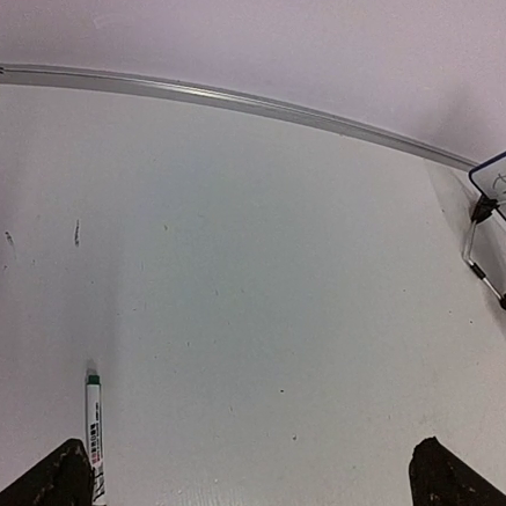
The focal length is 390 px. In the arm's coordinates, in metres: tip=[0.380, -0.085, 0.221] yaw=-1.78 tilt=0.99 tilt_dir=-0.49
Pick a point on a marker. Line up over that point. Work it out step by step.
Marker: pixel (94, 405)
Where the gripper would land: (147, 454)
Error right in the image ≈ -0.044 m
Error up in the image ≈ 0.034 m
Image right, in the arm's axes = (cos(yaw), sin(yaw)) = (cos(-1.78), sin(-1.78)) = (-0.208, -0.978)
Image up, in the arm's axes = (-sin(yaw), cos(yaw)) = (0.978, -0.208)
Move = error right · image right + error up · image up = -0.044 · (-0.208, -0.978) + 0.034 · (0.978, -0.208) = (0.042, 0.036) m
New position = tip + move = (0.380, -0.085) + (0.042, 0.036) = (0.422, -0.049) m
Length of the move = √(0.042² + 0.036²) = 0.055 m
Lined up before the move (within 0.02 m)? 0.055 ≥ 0.02, so no
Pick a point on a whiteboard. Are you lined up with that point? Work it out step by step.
Whiteboard: pixel (269, 295)
Where the gripper would land: (147, 454)
Error right in the image ≈ 0.103 m
Error up in the image ≈ 0.151 m
Image right, in the arm's axes = (cos(yaw), sin(yaw)) = (cos(-1.78), sin(-1.78)) = (-0.208, -0.978)
Image up, in the arm's axes = (-sin(yaw), cos(yaw)) = (0.978, -0.208)
Move = error right · image right + error up · image up = 0.103 · (-0.208, -0.978) + 0.151 · (0.978, -0.208) = (0.126, -0.132) m
New position = tip + move = (0.380, -0.085) + (0.126, -0.132) = (0.506, -0.217) m
Length of the move = √(0.126² + (-0.132)²) = 0.182 m
Lined up (within 0.02 m)? 0.182 ≥ 0.02, so no
